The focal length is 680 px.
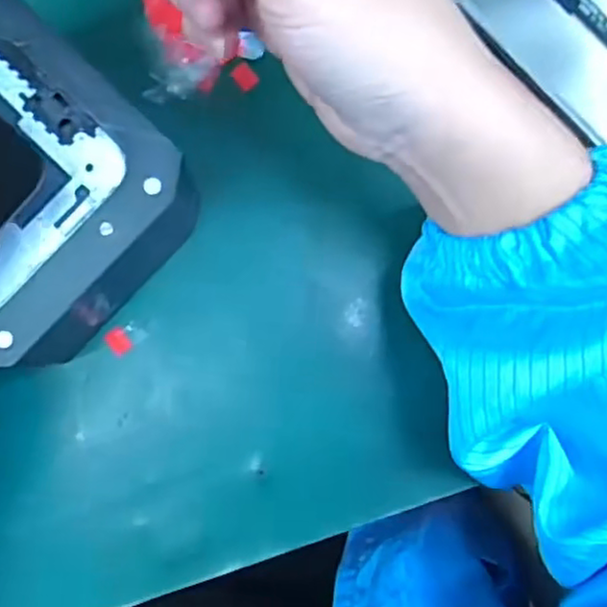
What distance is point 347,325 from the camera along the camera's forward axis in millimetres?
325

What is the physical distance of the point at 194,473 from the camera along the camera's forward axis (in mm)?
309

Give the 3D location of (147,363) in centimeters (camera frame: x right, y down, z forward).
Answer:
(-7.4, 2.8, 31.4)

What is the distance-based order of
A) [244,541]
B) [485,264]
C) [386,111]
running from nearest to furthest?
[386,111]
[485,264]
[244,541]

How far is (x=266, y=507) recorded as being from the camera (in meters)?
0.31

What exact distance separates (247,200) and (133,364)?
9.5 cm

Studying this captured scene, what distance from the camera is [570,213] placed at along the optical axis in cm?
22.6

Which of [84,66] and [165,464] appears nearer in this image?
[84,66]

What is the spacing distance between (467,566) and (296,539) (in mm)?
134

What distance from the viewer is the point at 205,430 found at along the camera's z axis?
0.31m

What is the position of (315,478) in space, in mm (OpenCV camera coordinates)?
(5, 82, 314)

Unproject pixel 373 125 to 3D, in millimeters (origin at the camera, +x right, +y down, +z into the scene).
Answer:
(22, -58, 223)

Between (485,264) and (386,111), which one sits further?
(485,264)

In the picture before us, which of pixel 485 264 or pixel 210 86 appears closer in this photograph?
pixel 485 264

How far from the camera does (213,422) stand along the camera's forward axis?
313mm

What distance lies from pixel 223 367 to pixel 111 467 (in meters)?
0.07

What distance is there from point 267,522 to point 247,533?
11 mm

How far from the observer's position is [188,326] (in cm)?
31.8

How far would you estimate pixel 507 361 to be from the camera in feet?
0.78

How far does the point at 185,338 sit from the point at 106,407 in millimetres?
49

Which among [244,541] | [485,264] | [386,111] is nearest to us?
[386,111]

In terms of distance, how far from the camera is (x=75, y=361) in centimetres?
31.0

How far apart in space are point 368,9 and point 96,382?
0.20 meters
